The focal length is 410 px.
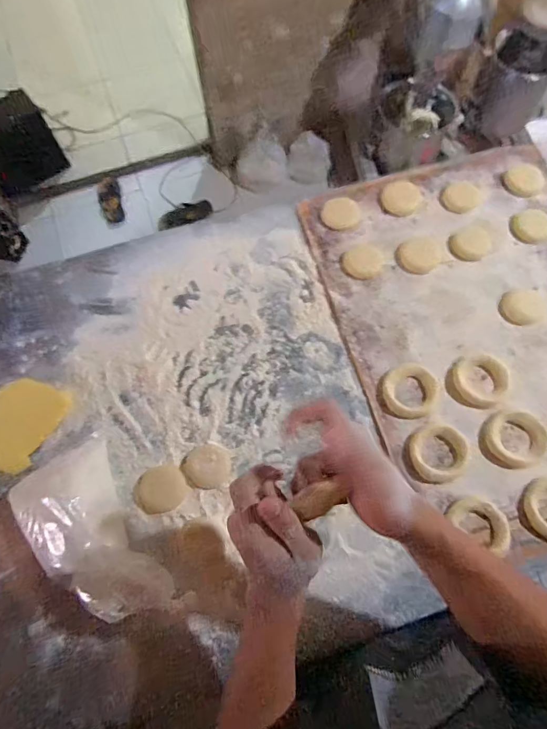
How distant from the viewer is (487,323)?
608 millimetres

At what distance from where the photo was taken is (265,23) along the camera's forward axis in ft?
4.932

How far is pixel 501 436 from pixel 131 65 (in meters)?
2.451

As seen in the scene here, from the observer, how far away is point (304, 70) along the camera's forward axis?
65.73 inches

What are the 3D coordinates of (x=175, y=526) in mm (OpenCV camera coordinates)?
(-122, 204, 508)

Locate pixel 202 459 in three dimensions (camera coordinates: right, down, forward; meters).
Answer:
(-0.093, 0.125, 0.533)

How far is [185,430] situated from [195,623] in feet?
0.766

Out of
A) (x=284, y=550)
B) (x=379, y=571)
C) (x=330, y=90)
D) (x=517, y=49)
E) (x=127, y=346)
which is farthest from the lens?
(x=330, y=90)

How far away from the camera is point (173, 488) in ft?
1.725

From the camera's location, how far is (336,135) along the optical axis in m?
1.764

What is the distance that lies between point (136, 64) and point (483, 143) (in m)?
1.698

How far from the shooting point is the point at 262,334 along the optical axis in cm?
61.8

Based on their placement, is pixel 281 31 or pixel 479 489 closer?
pixel 479 489

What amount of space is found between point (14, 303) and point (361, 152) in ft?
4.916

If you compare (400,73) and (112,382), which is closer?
(112,382)

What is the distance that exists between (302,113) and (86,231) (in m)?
1.035

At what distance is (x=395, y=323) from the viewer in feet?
2.017

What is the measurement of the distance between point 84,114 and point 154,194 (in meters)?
0.574

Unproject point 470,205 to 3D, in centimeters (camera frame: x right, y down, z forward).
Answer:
(31.0, -24.9, 66.7)

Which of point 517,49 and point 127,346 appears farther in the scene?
point 517,49

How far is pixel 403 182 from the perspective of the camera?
695 millimetres

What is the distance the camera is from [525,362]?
58.0 cm

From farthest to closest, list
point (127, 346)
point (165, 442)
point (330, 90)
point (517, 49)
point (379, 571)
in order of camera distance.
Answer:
point (330, 90)
point (517, 49)
point (127, 346)
point (165, 442)
point (379, 571)
